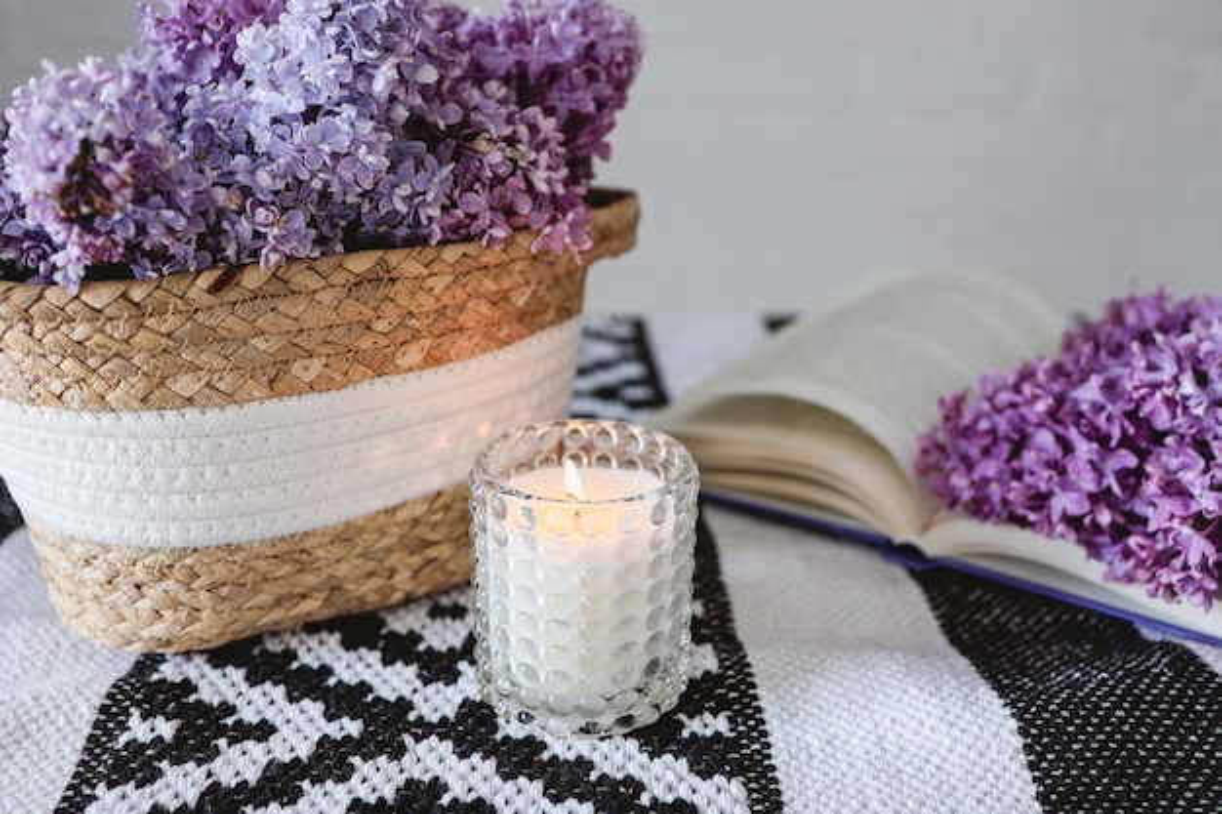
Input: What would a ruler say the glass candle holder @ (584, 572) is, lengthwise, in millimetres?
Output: I'd say 101 mm.
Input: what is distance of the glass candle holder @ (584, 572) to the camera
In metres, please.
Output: It's roughly 0.589 m from the lens.
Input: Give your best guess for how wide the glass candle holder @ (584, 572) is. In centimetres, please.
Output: That'd be about 7.0 cm.
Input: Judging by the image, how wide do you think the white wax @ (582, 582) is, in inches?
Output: Around 2.3 in across.
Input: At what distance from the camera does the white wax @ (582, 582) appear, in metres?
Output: Around 0.590 m.
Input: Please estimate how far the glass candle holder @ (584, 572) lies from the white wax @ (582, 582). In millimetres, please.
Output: roughly 3 mm
